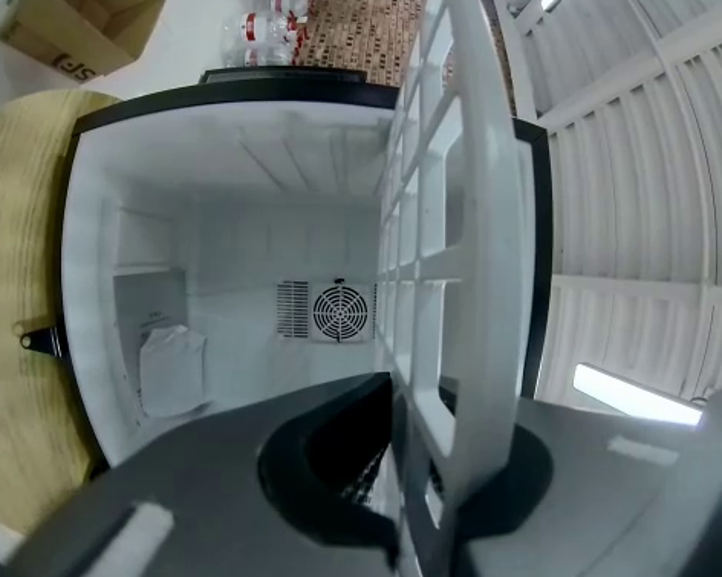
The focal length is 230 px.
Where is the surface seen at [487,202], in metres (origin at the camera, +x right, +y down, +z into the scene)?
(0.023, -0.016, 0.037)

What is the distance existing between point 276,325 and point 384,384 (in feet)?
0.92

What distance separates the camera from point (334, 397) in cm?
7.6

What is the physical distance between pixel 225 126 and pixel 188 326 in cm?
31.0

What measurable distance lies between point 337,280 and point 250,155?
0.632 ft

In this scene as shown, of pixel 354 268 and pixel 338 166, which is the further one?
pixel 354 268

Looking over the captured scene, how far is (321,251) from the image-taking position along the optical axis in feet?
1.04

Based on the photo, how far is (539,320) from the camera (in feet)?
0.61

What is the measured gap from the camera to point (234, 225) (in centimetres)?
29.2

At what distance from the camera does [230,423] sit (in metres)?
0.06

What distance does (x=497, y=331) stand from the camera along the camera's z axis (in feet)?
0.12

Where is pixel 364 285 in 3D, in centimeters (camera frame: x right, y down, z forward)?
(0.5, -0.4, 33.0)

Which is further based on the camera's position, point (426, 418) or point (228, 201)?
point (228, 201)

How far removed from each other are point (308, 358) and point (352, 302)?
0.355 ft

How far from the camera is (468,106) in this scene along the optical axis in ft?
0.12

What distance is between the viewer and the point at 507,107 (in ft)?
0.12

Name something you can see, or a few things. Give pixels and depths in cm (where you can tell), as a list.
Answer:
- fan grille (338, 312): 33.7 cm
- shelf (453, 185)

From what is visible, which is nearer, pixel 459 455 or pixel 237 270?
pixel 459 455
